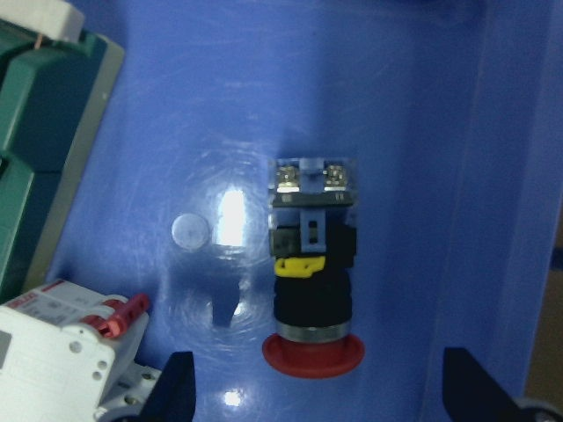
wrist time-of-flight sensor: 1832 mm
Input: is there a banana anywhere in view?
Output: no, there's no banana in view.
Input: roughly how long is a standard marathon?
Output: a marathon is about 42.2 kilometres long.
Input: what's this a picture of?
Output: it shows a red-topped push button switch lying on a shiny blue surface, with a white device and a green object off to the left.
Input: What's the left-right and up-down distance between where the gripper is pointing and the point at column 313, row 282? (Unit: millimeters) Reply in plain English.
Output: 2 mm to the left and 35 mm up should do it.
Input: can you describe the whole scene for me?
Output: a push button switch with a red head, a black body and a clear terminal block lies on a glossy blue surface that looks like the inside of a bin. on the left there's a white device with a red lever, and above it a dark green object. two dark gripper fingers poke in at the bottom edge.
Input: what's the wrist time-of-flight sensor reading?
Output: 1832 mm
